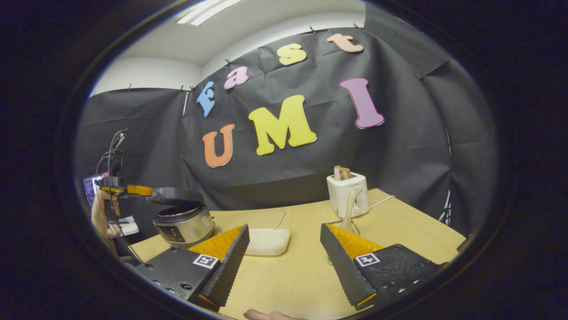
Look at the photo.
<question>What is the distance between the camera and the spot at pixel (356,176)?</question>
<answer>51 centimeters</answer>
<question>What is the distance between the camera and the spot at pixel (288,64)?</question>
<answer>70 centimeters</answer>
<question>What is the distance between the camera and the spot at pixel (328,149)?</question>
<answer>67 centimeters</answer>
